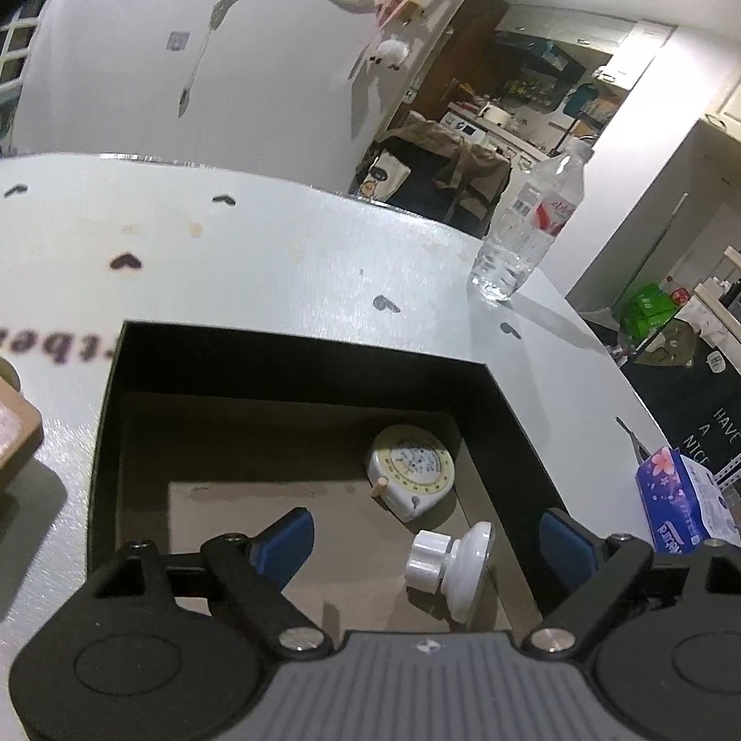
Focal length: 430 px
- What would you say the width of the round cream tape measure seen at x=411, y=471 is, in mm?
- Roughly 50 millimeters.
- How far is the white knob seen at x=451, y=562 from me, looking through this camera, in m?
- Roughly 0.182 meters.
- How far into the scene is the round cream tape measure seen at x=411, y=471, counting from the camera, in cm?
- Roughly 23.3 centimeters.
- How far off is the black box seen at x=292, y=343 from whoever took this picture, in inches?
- Roughly 7.4 inches.
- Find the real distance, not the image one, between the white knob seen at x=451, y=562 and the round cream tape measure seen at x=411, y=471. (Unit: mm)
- Roughly 64 millimeters.
